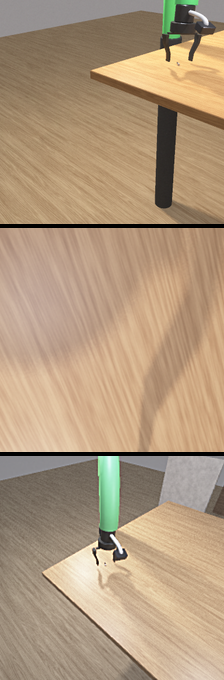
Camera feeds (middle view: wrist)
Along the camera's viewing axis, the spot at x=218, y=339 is 155mm out.
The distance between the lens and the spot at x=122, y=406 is 150mm.
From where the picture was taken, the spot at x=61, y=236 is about 124mm away.
